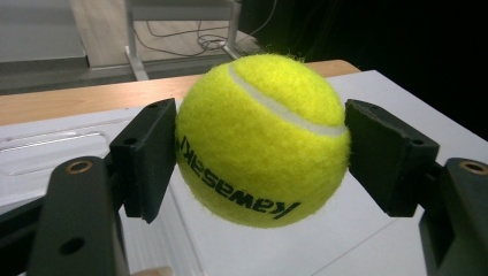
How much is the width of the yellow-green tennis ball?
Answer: 6.7 centimeters
